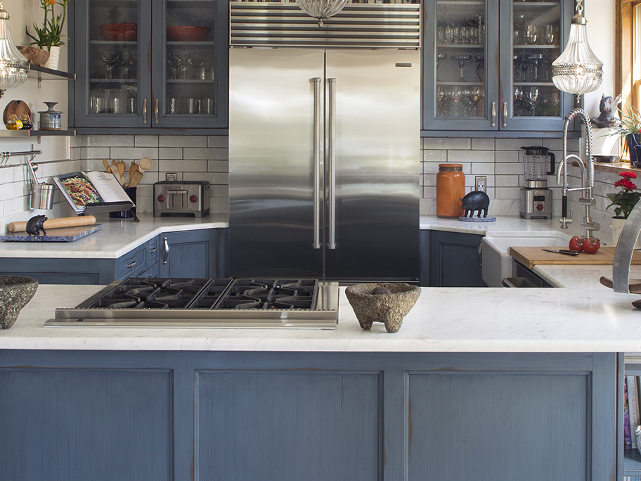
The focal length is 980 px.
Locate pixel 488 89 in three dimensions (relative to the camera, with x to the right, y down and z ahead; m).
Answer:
(0.93, -0.84, 5.61)

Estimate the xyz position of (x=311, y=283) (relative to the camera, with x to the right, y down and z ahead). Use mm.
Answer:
(-29, 135, 3040)

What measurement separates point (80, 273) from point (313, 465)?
212cm

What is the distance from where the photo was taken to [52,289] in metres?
3.09

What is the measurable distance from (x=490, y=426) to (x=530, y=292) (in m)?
0.67

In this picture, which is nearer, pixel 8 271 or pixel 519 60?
pixel 8 271

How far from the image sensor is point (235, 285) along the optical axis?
9.95 feet

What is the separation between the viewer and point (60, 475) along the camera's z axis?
2.38m

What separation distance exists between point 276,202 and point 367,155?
1.85ft

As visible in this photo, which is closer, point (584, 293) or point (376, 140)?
point (584, 293)

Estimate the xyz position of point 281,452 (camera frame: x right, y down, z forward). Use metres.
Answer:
(-0.10, 0.53, 2.40)

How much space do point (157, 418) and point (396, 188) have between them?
129 inches

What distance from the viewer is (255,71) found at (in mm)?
5381

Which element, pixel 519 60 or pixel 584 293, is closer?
pixel 584 293

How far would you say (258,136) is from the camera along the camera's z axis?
5.41 m

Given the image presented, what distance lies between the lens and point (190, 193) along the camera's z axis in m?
5.77

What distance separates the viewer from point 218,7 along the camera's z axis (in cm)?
556

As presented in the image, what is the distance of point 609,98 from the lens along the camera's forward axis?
5.25 meters

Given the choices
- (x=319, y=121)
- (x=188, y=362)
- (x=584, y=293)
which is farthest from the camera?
(x=319, y=121)

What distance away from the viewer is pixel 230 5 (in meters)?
5.42

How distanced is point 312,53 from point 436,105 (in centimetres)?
79

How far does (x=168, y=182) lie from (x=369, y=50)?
1.40m

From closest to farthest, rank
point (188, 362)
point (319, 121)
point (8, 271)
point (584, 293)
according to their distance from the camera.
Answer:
point (188, 362)
point (584, 293)
point (8, 271)
point (319, 121)
